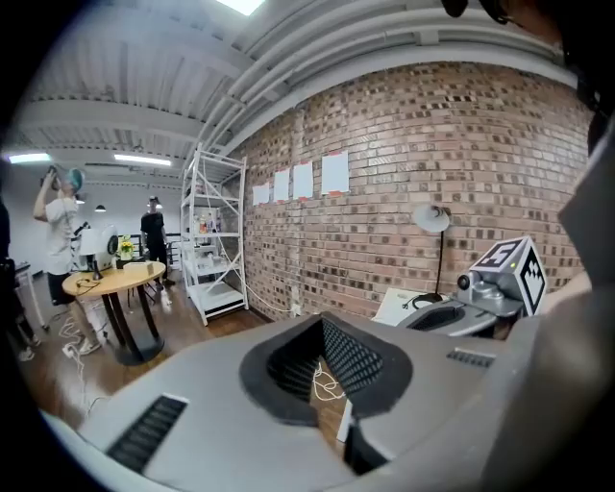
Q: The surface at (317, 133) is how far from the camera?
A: 0.99 m.
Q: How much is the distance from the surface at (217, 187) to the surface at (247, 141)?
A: 0.91 m.
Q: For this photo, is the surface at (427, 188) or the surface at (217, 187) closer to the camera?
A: The surface at (427, 188).
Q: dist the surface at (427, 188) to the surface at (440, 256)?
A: 0.36 m.
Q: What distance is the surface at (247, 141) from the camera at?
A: 1.60 m.
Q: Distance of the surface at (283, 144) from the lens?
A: 1.21 m.
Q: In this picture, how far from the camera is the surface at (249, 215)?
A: 1.54 m.
